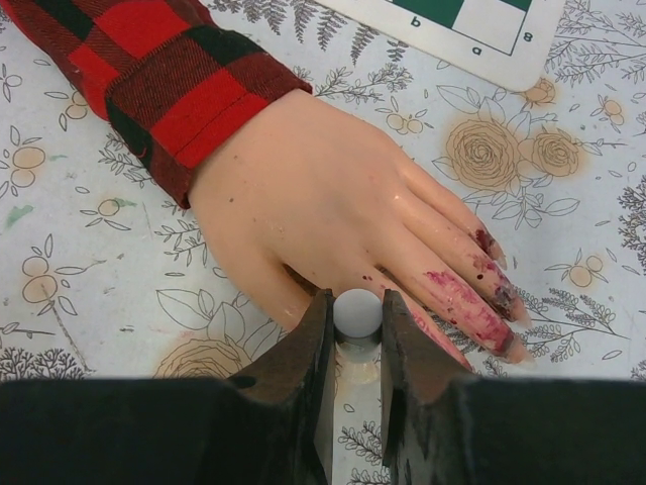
**How much farther into the scene does the point at (601, 78) lie than the point at (429, 236) in centimetres? Roughly is fine. Digits only.**
7

**From the camera's viewpoint, is the point at (275, 215) closer in than the point at (81, 456)? (Y/N)**
N.

**At what distance from the camera does the point at (481, 330) appear in centimetres? Roughly is fine. Digits only.**
17

**what is distance of the point at (251, 165) to the camera
[centimetres] Roughly is fine. Digits only.**
16

**Give me the range from the camera to the point at (306, 393). [centimetres] Roughly is fine. Digits only.**
7

